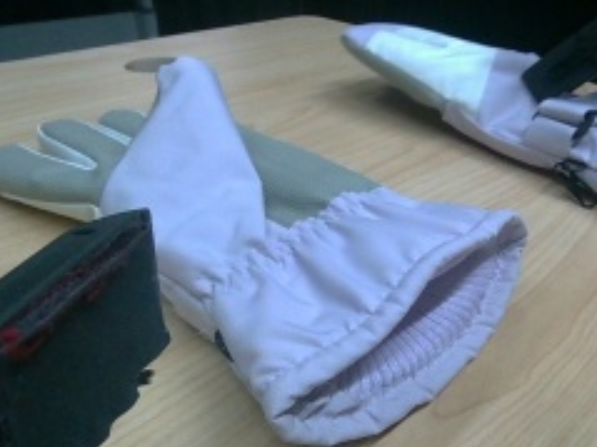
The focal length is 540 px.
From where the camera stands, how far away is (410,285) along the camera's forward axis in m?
0.147

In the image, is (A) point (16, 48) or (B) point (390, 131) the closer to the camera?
(B) point (390, 131)

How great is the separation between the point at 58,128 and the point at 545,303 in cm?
25.4

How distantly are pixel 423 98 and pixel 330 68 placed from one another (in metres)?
0.155

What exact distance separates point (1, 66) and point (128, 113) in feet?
0.753

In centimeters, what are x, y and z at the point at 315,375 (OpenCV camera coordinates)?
(0.5, 3.7, 13.3)

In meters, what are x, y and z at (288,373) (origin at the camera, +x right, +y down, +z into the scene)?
(-0.002, 0.036, 0.134)

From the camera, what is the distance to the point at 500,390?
164 mm

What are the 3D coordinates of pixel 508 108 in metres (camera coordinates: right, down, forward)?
(0.124, -0.068, 0.305)

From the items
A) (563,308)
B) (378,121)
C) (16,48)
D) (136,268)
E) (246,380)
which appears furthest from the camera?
(16,48)

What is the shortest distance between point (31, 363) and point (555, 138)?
0.891ft

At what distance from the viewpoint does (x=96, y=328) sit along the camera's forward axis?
0.079 m

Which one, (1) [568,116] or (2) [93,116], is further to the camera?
(2) [93,116]

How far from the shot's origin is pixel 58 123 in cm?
30.8

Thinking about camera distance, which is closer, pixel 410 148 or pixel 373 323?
pixel 373 323

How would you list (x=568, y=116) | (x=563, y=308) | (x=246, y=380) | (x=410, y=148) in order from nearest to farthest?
1. (x=246, y=380)
2. (x=563, y=308)
3. (x=568, y=116)
4. (x=410, y=148)

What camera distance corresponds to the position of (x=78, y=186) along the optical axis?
0.790 feet

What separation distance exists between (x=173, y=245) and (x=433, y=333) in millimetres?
89

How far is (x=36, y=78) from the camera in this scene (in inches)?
17.62

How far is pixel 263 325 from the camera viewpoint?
5.76 inches

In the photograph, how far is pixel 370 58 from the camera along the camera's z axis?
1.155 feet

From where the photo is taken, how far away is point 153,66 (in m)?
0.477
